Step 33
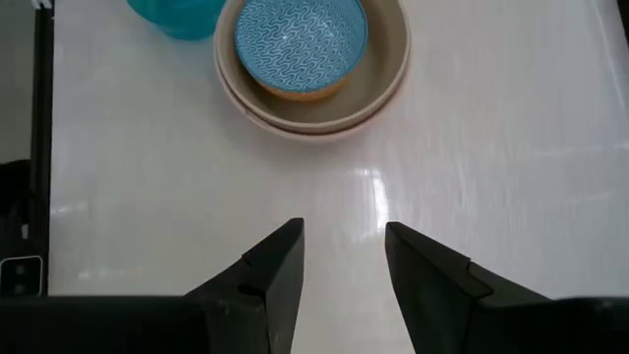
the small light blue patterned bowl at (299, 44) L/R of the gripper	Left
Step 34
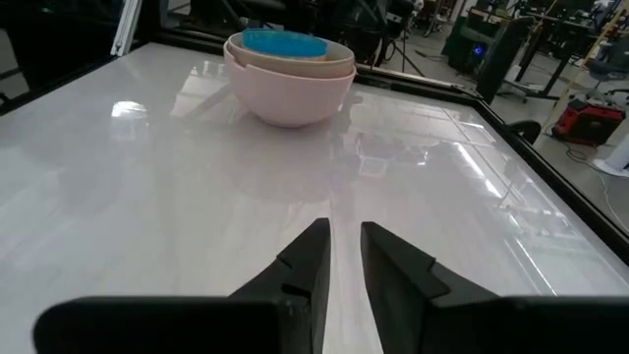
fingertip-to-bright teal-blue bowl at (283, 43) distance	0.43 m
